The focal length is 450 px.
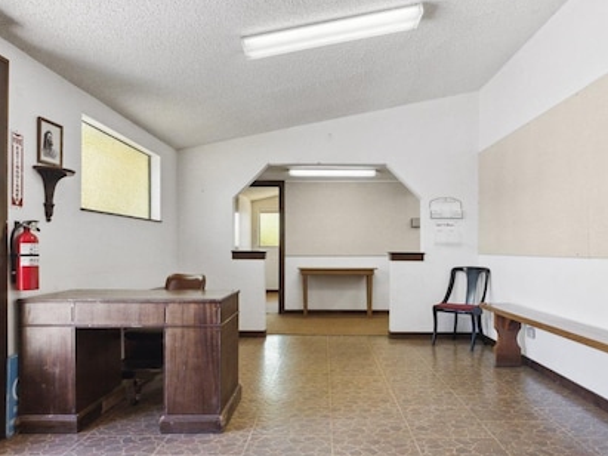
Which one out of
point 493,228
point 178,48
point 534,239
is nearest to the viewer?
point 178,48

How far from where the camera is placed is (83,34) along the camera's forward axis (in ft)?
9.62

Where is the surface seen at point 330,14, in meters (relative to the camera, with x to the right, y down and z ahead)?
(0.20, -1.53, 3.28)

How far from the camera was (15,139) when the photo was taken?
2.98 meters

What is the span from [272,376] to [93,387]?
154cm

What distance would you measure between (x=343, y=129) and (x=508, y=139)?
2.13 meters

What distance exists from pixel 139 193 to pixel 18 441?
10.1 feet

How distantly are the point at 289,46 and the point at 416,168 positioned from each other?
2958mm

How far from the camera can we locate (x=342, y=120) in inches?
241

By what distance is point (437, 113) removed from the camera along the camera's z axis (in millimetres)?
5937

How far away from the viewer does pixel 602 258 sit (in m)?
3.19

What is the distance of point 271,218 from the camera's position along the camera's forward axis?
36.2 feet

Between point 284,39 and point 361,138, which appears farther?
point 361,138

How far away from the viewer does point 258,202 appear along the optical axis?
1085 centimetres

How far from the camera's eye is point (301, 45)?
356 centimetres

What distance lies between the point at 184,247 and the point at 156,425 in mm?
3429

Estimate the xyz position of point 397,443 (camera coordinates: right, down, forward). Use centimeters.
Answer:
(57, 131, 265)

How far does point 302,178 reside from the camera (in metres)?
8.33

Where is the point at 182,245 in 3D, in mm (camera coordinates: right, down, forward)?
(-1651, 241, 6253)

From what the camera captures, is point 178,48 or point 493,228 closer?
point 178,48

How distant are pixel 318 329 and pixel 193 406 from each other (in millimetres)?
3833

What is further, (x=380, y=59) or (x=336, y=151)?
(x=336, y=151)

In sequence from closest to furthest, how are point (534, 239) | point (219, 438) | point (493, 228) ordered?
1. point (219, 438)
2. point (534, 239)
3. point (493, 228)
